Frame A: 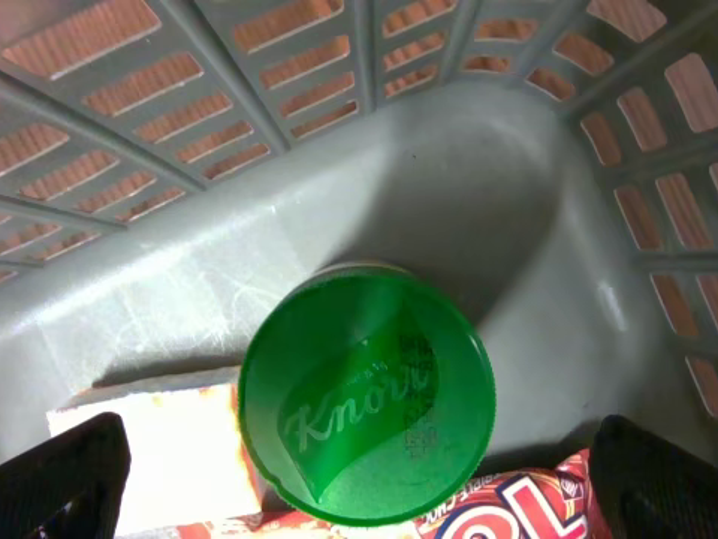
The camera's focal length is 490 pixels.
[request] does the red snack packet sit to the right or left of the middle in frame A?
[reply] Right
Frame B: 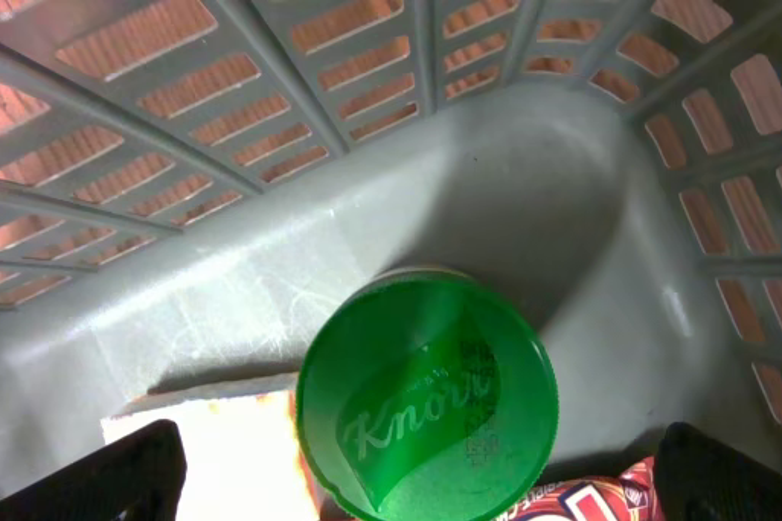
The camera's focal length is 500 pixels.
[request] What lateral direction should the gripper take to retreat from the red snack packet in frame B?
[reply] Left
